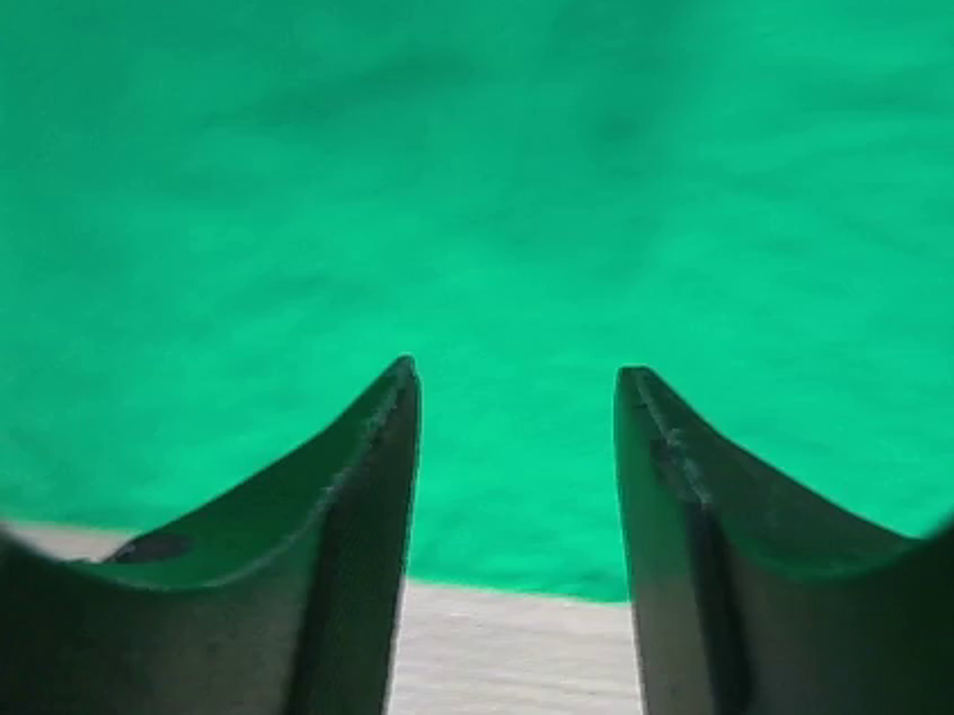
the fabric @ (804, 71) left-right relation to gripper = right
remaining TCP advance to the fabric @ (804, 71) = 59 millimeters
